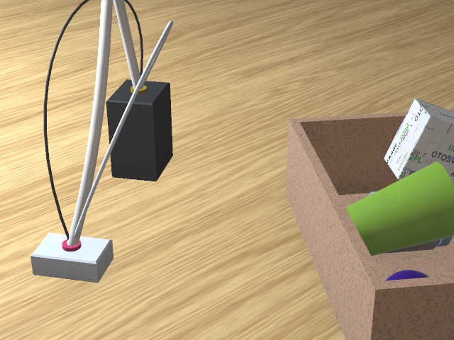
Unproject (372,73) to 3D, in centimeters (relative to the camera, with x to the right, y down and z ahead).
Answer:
(28.7, -19.2, 159.8)

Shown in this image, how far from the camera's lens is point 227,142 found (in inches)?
51.66

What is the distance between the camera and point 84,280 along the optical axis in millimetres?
962

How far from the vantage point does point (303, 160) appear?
101.6 centimetres

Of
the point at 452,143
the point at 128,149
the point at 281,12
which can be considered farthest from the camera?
the point at 281,12

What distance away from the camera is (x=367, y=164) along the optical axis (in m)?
1.130

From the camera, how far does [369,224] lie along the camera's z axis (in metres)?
0.843

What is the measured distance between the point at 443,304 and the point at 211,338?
253 millimetres

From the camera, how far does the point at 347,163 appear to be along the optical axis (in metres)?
1.126

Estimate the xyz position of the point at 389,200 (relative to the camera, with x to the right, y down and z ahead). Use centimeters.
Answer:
(17.0, 3.2, 84.6)

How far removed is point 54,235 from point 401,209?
42.9 centimetres

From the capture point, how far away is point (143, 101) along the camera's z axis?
1.142 meters

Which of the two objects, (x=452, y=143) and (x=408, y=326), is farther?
(x=452, y=143)

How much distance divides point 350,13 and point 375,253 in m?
1.216

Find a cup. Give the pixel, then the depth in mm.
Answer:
(406,212), 837 mm

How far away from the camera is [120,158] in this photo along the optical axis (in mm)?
1185

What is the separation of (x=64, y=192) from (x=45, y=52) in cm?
64.7

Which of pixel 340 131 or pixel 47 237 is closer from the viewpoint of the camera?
pixel 47 237
